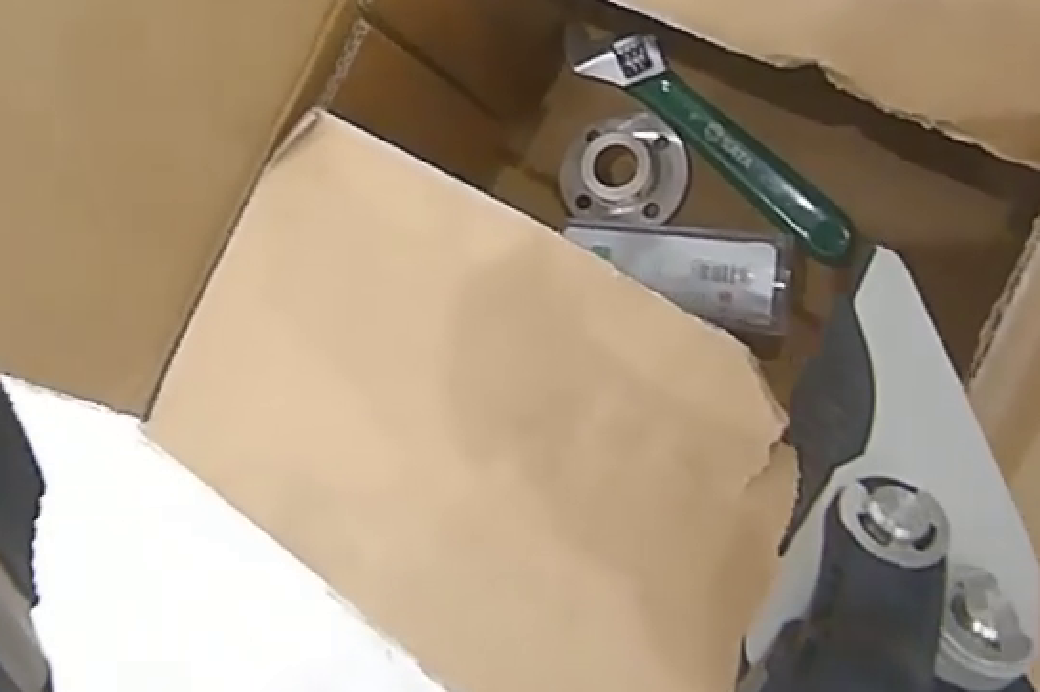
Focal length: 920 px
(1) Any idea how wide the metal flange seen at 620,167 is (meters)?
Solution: 0.055 m
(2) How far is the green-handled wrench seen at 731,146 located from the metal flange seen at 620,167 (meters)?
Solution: 0.049 m
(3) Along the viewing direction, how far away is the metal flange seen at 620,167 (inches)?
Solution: 15.4 in
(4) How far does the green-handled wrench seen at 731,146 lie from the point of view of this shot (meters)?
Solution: 0.358 m
